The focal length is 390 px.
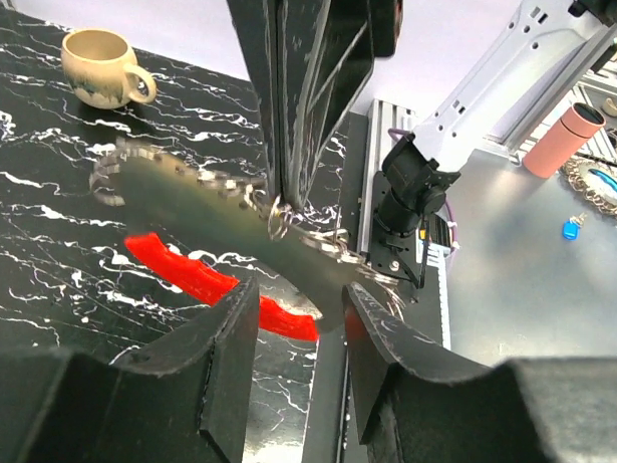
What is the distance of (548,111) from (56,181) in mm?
831

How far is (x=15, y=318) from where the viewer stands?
40.1cm

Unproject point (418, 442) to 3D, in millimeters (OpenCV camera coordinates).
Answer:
(17, 33, 60)

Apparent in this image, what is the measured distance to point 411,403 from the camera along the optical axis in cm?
6.2

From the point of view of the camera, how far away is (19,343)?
0.389m

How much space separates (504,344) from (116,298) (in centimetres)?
49.4

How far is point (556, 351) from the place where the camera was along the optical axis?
0.535 metres

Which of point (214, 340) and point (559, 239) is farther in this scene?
point (559, 239)

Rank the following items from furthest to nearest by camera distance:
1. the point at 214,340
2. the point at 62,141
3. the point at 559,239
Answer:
the point at 559,239
the point at 62,141
the point at 214,340

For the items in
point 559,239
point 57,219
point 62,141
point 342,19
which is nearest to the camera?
point 342,19

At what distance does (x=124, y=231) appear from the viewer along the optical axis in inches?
19.29

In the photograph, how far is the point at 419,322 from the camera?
1.666ft

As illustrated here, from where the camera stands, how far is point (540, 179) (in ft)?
2.531

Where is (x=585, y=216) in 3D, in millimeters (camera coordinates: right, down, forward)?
(526, -29, 735)

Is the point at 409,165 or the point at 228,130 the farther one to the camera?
the point at 228,130

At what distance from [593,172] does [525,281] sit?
402 millimetres

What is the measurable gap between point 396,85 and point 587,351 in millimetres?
556

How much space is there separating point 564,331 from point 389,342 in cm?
60.3

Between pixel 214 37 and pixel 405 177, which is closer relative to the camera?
pixel 405 177

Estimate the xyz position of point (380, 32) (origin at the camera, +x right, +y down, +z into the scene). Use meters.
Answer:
(0.031, -0.085, 0.168)

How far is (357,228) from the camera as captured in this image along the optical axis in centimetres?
59.9

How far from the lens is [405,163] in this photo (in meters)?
0.489

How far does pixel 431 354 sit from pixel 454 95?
42.4cm
